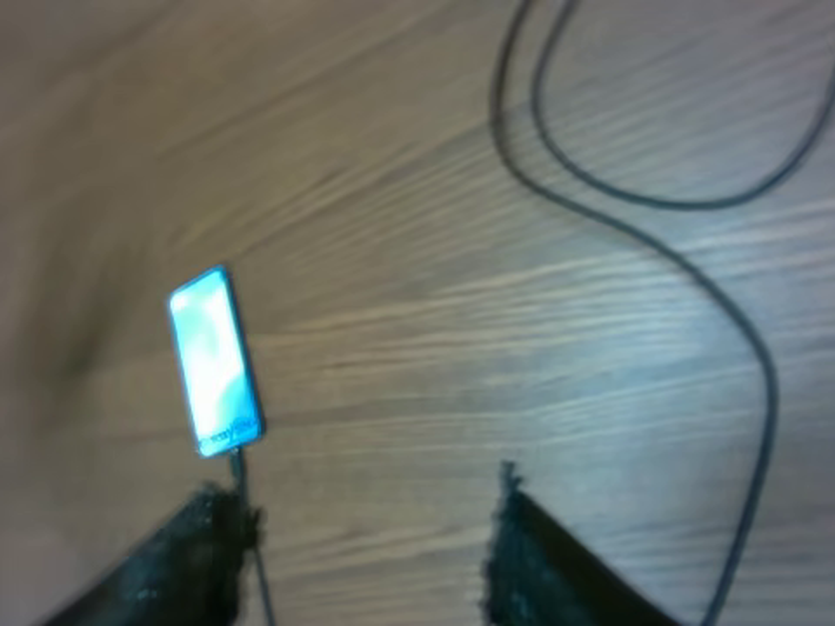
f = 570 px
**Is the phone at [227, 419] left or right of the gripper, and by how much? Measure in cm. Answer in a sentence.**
The left-right offset of the phone at [227, 419] with respect to the end effector is 12.9 centimetres left.

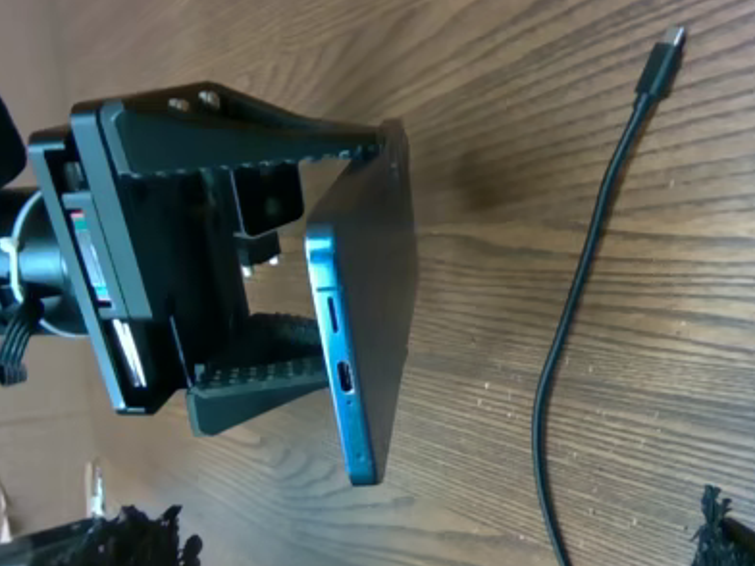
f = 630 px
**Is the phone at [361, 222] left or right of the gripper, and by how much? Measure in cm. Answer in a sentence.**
The left-right offset of the phone at [361, 222] with respect to the end effector is 2.1 centimetres left.

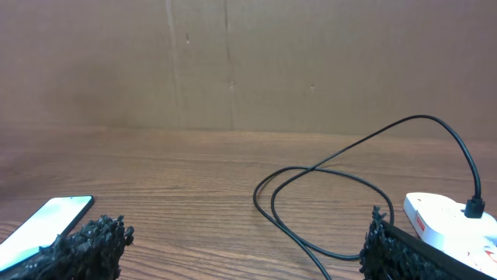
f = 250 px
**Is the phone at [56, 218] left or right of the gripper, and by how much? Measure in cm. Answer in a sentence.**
The left-right offset of the phone at [56, 218] with respect to the end effector is 28.5 centimetres left.

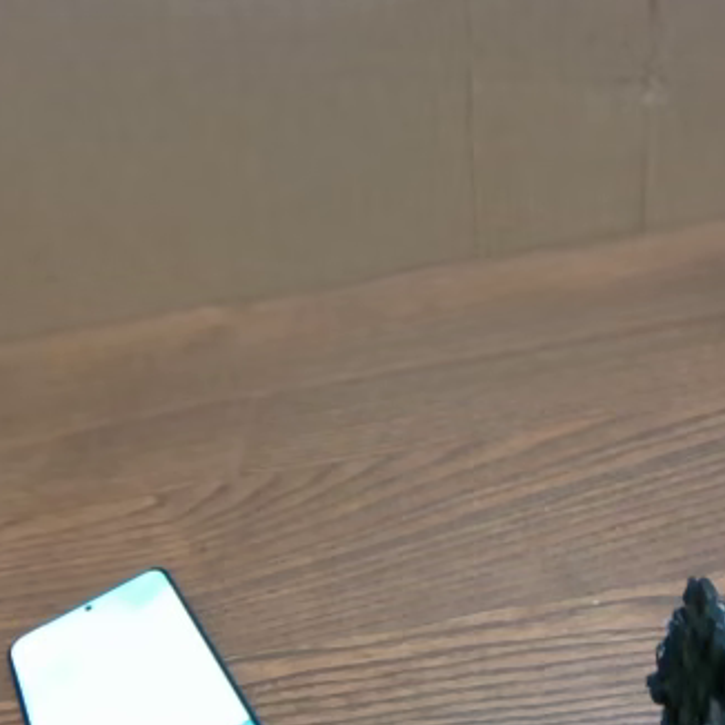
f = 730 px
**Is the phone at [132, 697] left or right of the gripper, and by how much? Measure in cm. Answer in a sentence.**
The left-right offset of the phone at [132, 697] with respect to the end effector is 7.8 centimetres left.

